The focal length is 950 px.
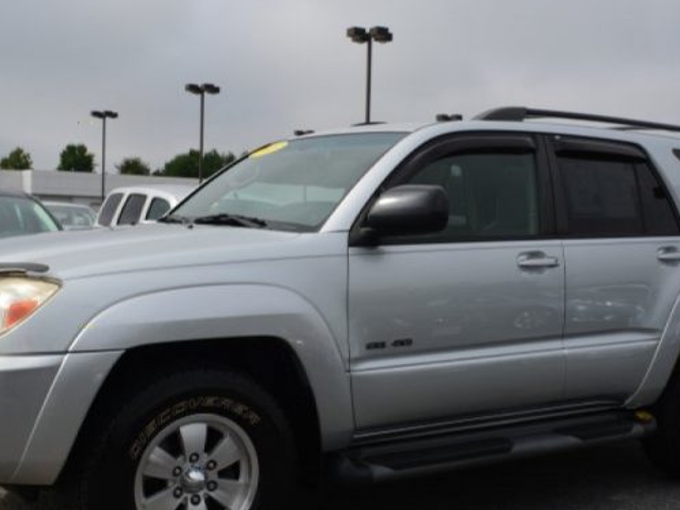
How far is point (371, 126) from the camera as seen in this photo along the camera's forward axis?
4797mm

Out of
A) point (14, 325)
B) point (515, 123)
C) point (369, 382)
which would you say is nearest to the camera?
point (14, 325)

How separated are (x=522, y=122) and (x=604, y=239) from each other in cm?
72

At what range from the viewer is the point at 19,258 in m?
3.57

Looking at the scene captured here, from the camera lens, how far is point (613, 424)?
4702mm

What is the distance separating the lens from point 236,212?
452 centimetres

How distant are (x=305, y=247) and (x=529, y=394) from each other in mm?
1347

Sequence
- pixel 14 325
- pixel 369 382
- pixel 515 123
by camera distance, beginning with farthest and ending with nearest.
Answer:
1. pixel 515 123
2. pixel 369 382
3. pixel 14 325

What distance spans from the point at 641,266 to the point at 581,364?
67 centimetres

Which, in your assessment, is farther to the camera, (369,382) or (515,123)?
(515,123)

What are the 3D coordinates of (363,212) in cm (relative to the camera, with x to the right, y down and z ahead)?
(10, -18, 398)

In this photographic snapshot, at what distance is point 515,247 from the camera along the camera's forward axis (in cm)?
437

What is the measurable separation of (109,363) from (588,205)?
258 cm

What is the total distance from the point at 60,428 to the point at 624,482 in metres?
3.26

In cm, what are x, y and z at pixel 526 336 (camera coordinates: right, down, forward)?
(86, 37, 435)

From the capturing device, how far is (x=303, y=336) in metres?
3.70

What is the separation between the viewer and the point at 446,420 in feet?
13.7

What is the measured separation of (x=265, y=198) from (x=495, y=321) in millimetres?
1222

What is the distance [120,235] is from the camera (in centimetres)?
412

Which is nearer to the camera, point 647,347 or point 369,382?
point 369,382

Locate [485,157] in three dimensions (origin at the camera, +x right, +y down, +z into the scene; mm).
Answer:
(698, -466, 4533)

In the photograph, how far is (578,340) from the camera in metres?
4.55
